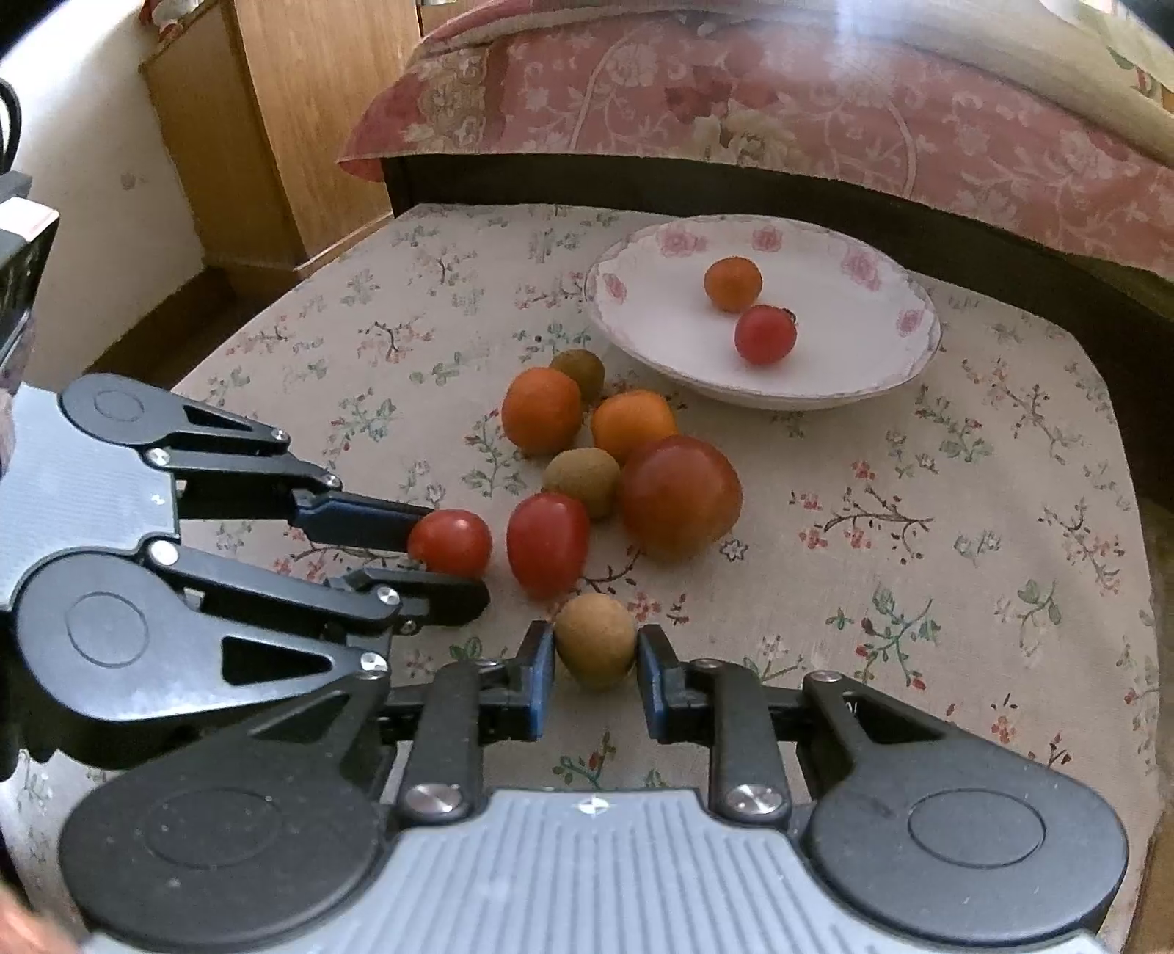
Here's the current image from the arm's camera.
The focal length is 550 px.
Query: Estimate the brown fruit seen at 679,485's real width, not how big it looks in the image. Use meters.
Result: 0.042 meters.
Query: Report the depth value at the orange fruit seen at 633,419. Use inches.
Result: 8.2 inches.
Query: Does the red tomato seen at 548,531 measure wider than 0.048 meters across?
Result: No.
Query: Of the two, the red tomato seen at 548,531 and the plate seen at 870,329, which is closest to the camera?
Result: The red tomato.
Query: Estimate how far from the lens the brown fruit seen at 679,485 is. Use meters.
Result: 0.177 meters.
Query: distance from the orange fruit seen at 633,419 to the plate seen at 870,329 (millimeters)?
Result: 154 millimeters.
